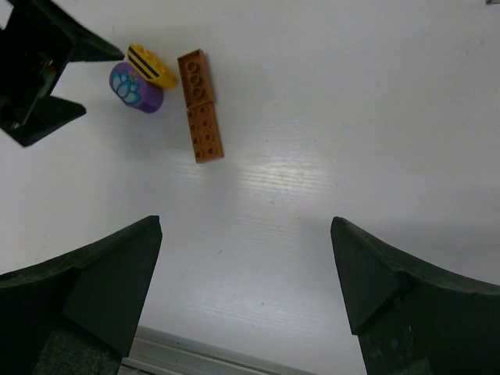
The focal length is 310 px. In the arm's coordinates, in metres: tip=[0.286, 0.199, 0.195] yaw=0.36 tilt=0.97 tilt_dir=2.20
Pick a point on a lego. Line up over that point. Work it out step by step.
Lego: pixel (144, 62)
Going straight down, the gripper lands at: (314, 213)
Offset right in the image ~ -0.186 m
Offset up in the image ~ 0.171 m
Image right, in the arm's axes = (cos(yaw), sin(yaw)) = (cos(0.36), sin(0.36)) = (0.936, 0.352)
Image up, in the arm's axes = (-sin(yaw), cos(yaw)) = (-0.352, 0.936)
Move = offset right * image right + offset up * image up = -0.186 * (0.936, 0.352) + 0.171 * (-0.352, 0.936) = (-0.234, 0.095) m
New position = tip + move = (0.286, 0.199) + (-0.234, 0.095) = (0.052, 0.294) m
Distance to move = sqrt((-0.234)**2 + 0.095**2) = 0.253 m
Lined up before moving (within 0.02 m)? 0.253 >= 0.02, so no
